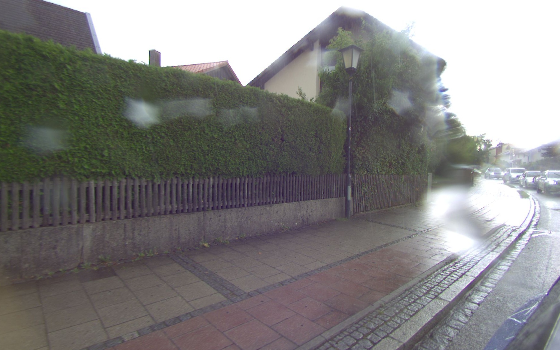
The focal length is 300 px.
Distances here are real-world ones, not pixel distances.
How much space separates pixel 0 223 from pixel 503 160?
88792mm

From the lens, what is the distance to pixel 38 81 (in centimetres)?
332

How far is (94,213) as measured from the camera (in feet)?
12.4

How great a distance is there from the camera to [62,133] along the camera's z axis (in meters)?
3.45

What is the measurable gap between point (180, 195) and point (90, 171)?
1241 millimetres

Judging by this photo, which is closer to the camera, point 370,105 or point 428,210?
point 370,105

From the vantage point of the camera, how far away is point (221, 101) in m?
4.92

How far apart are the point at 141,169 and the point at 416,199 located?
384 inches

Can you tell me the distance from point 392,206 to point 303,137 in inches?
187

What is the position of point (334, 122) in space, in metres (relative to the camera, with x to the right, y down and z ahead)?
(1.27, -1.17, 6.90)

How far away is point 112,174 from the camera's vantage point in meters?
3.92

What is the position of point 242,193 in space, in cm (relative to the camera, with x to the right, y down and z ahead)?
(-68, 33, 537)

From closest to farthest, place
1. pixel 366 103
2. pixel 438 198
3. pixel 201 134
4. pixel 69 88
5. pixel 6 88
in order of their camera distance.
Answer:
pixel 6 88 → pixel 69 88 → pixel 201 134 → pixel 366 103 → pixel 438 198

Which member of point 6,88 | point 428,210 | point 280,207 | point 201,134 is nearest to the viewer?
point 6,88

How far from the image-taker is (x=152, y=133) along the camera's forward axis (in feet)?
13.8

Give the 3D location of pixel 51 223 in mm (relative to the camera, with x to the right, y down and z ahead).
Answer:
(-2749, 561, 3584)

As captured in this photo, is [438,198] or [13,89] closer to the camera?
[13,89]

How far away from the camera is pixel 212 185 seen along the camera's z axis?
4.96 m

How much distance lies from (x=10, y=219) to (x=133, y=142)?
1.53m

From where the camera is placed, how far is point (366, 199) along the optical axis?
27.2ft

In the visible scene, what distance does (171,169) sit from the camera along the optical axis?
14.6 feet

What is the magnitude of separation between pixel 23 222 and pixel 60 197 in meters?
0.43
